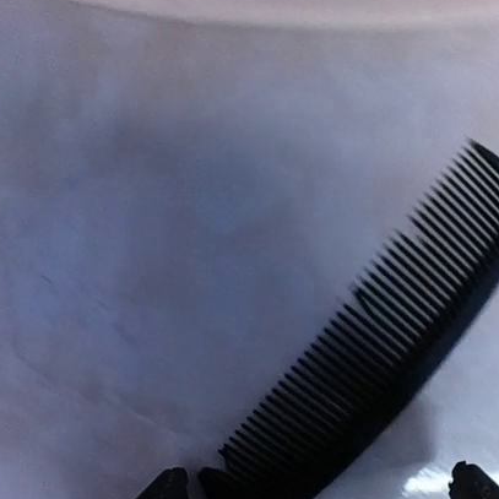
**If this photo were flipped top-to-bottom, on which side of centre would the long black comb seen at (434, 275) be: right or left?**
Right

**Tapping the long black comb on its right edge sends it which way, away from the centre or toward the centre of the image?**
Toward the centre

